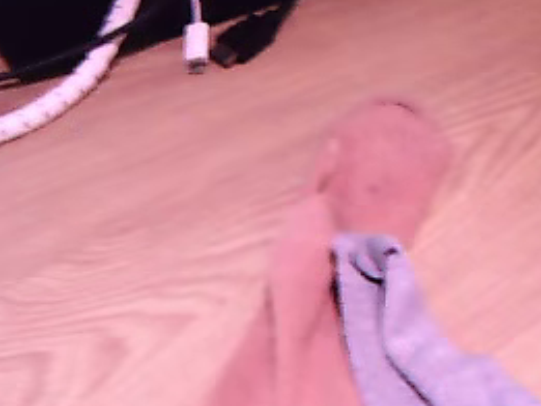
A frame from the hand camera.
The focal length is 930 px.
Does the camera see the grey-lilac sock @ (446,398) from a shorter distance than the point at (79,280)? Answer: yes
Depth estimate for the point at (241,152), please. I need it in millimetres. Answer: About 487 millimetres.
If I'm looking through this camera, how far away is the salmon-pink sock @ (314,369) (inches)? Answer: 14.8 inches, roughly.
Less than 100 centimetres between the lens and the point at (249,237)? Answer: yes
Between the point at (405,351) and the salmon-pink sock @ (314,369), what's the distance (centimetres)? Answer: roughly 3.8 centimetres
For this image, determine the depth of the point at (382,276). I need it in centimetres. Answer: I'd estimate 39.6 centimetres.
